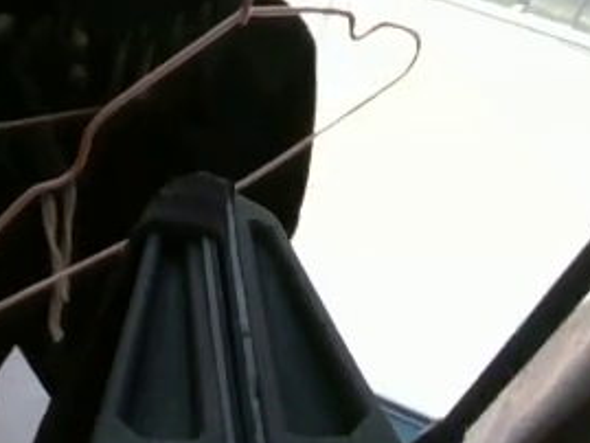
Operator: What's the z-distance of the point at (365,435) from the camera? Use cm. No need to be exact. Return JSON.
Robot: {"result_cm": 9}
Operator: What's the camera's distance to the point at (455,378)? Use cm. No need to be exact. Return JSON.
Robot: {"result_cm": 147}
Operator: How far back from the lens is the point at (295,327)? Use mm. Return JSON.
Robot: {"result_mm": 104}
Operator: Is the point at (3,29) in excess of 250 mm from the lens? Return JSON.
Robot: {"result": true}
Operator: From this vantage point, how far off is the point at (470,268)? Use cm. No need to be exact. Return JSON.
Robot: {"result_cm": 128}
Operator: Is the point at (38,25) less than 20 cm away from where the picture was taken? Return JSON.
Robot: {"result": false}
